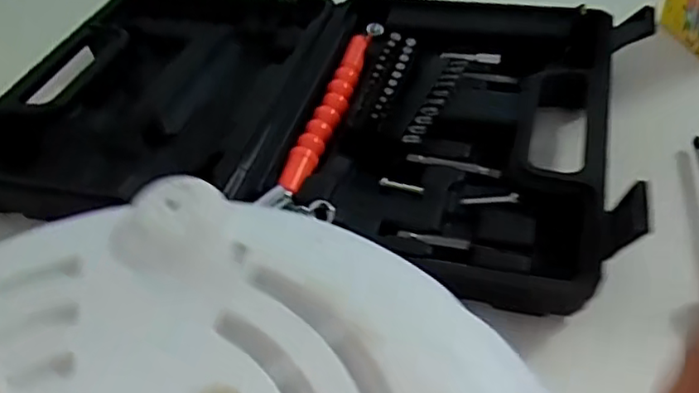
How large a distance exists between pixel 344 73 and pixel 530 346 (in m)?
0.195

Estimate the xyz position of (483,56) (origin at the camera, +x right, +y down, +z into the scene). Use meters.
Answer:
(0.081, -0.084, 0.387)

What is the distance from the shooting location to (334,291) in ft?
0.483

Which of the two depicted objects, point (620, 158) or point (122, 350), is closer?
point (122, 350)

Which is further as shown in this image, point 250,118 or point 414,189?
point 250,118

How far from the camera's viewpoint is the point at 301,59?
0.388m

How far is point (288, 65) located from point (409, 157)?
0.104 meters

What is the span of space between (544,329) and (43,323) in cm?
19.2

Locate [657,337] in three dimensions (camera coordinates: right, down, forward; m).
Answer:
(0.122, 0.056, 0.254)

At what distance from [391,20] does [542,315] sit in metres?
0.223

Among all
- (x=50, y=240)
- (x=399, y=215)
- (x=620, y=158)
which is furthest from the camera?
(x=620, y=158)

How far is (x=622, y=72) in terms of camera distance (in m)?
0.375

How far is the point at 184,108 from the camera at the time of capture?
380mm

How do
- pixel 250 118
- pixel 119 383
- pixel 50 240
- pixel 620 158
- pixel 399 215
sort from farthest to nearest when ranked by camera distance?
1. pixel 620 158
2. pixel 250 118
3. pixel 399 215
4. pixel 50 240
5. pixel 119 383

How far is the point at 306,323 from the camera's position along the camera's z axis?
0.469ft

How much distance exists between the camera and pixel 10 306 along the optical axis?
0.505 ft

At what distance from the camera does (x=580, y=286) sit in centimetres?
25.1

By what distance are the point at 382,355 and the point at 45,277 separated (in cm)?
8.6

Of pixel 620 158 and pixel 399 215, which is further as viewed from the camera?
pixel 620 158

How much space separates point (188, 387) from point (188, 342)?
0.035 ft

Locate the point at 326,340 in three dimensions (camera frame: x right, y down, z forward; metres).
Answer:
(-0.005, 0.031, 0.140)

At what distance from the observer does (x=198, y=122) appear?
36.3cm

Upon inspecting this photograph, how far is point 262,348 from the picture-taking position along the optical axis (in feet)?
0.461
